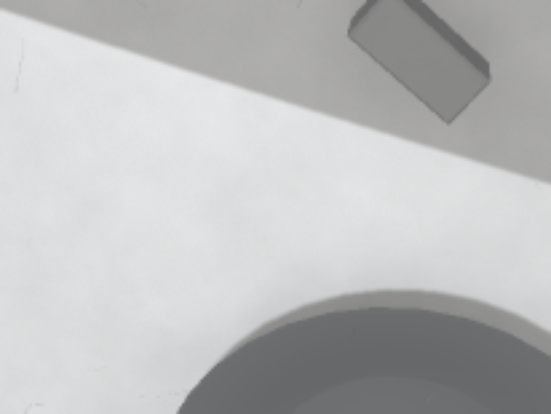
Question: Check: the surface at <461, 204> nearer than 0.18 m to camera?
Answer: No

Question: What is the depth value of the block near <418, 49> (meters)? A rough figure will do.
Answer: 0.40

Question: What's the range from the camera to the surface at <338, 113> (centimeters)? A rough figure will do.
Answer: 44

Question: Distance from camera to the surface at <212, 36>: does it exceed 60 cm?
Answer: No

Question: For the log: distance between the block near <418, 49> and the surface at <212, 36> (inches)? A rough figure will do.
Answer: 3

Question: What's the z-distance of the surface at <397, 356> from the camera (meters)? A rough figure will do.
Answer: 0.48

